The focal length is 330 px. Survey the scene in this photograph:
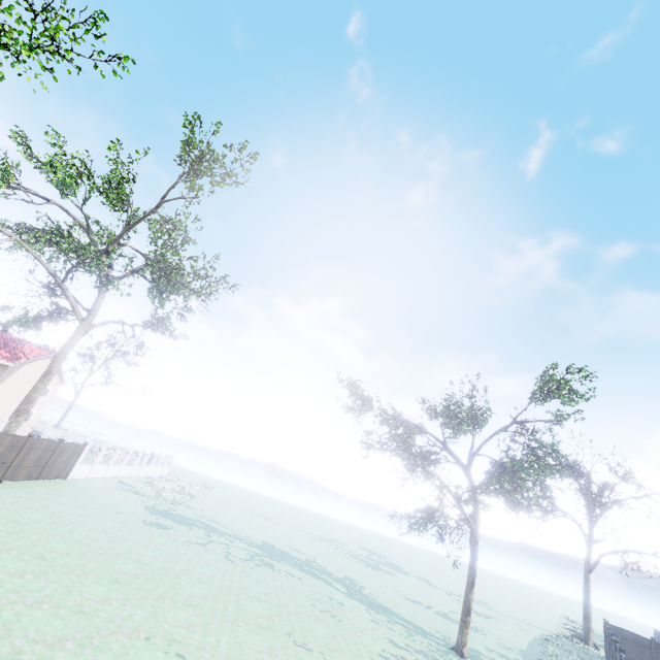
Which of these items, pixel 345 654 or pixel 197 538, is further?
pixel 197 538

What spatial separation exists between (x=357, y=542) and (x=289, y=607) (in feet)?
128

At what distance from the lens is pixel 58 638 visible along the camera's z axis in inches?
291

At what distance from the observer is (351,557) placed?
3331 cm

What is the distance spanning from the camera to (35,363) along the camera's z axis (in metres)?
37.8

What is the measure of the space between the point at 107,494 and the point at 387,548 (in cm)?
4674

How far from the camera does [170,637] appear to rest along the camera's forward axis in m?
8.88

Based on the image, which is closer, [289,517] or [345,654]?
[345,654]

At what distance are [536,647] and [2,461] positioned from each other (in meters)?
34.2

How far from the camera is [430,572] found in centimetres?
4212

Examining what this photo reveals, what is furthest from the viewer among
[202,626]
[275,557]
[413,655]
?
[275,557]

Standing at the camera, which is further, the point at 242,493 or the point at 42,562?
the point at 242,493

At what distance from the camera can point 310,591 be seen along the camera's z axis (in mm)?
17062

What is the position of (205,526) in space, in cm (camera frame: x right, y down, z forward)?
(-889, 1405, 2361)

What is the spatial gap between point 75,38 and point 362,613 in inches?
1179

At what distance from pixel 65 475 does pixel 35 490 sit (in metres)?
5.93

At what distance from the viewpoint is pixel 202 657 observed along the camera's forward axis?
8508 mm

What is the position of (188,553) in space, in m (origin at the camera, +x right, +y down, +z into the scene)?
(-7.04, 11.08, 16.38)

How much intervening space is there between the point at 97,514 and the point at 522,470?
2321 centimetres

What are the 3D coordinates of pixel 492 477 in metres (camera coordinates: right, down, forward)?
(8.15, 7.43, 16.56)

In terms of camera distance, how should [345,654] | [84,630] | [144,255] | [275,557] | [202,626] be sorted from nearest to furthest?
1. [84,630]
2. [202,626]
3. [345,654]
4. [275,557]
5. [144,255]

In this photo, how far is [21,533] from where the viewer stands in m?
12.1

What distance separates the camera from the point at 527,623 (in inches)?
1171
